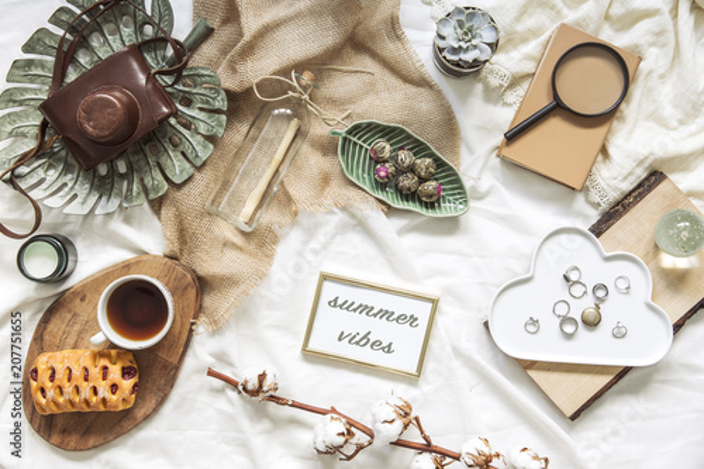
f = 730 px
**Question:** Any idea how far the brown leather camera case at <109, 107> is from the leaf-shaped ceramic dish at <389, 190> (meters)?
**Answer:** About 0.324 meters

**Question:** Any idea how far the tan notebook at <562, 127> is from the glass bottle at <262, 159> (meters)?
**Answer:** About 0.351 meters

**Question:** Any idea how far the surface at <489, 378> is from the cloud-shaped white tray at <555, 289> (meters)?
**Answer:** About 0.129 meters

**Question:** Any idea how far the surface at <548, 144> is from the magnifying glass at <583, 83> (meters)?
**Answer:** About 0.080 meters

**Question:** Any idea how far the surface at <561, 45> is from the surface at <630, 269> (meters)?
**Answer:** About 0.270 meters

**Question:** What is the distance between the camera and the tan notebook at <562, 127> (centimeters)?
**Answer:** About 84.7 centimeters

